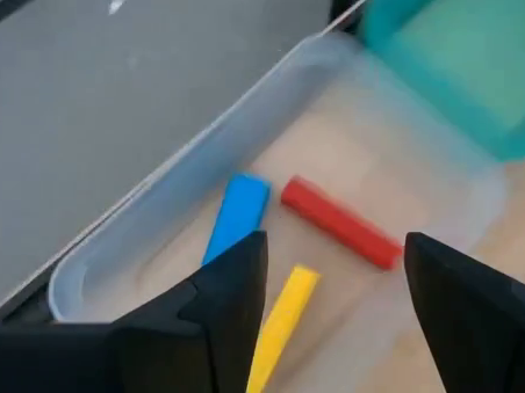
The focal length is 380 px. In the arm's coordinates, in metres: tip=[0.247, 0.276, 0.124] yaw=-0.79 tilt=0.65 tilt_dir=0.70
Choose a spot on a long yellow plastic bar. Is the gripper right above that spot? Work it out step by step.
Long yellow plastic bar: pixel (282, 319)
Going straight down, the gripper lands at: (310, 280)
Gap right in the picture ≈ -0.015 m
Gap up in the picture ≈ -0.021 m
Picture right, in the arm's axes = (cos(yaw), sin(yaw)) = (cos(-0.79), sin(-0.79)) = (0.704, -0.710)
Picture up, in the arm's axes = (-sin(yaw), cos(yaw)) = (0.710, 0.704)
Move = gap right * picture right + gap up * picture up = -0.015 * (0.704, -0.710) + (-0.021) * (0.710, 0.704) = (-0.025, -0.004) m
Goal = tip + move = (0.247, 0.276) + (-0.025, -0.004) = (0.222, 0.272) m
Distance to move = sqrt((-0.025)^2 + (-0.004)^2) = 0.025 m
Lined up (within 0.02 m)? 0.025 >= 0.02, so no
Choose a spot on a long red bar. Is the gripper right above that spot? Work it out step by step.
Long red bar: pixel (360, 235)
Going straight down, the gripper lands at: (310, 280)
Gap right in the picture ≈ 0.031 m
Gap up in the picture ≈ 0.026 m
Picture right, in the arm's axes = (cos(yaw), sin(yaw)) = (cos(-0.79), sin(-0.79)) = (0.704, -0.710)
Picture up, in the arm's axes = (-sin(yaw), cos(yaw)) = (0.710, 0.704)
Move = gap right * picture right + gap up * picture up = 0.031 * (0.704, -0.710) + 0.026 * (0.710, 0.704) = (0.040, -0.004) m
Goal = tip + move = (0.247, 0.276) + (0.040, -0.004) = (0.287, 0.272) m
Distance to move = sqrt(0.040^2 + (-0.004)^2) = 0.040 m
Lined up (within 0.02 m)? 0.040 >= 0.02, so no
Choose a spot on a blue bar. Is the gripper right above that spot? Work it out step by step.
Blue bar: pixel (246, 193)
Going straight down, the gripper lands at: (310, 280)
Gap right in the picture ≈ -0.037 m
Gap up in the picture ≈ 0.049 m
Picture right, in the arm's axes = (cos(yaw), sin(yaw)) = (cos(-0.79), sin(-0.79)) = (0.704, -0.710)
Picture up, in the arm's axes = (-sin(yaw), cos(yaw)) = (0.710, 0.704)
Move = gap right * picture right + gap up * picture up = -0.037 * (0.704, -0.710) + 0.049 * (0.710, 0.704) = (0.009, 0.061) m
Goal = tip + move = (0.247, 0.276) + (0.009, 0.061) = (0.256, 0.337) m
Distance to move = sqrt(0.009^2 + 0.061^2) = 0.062 m
Lined up (within 0.02 m)? 0.062 >= 0.02, so no
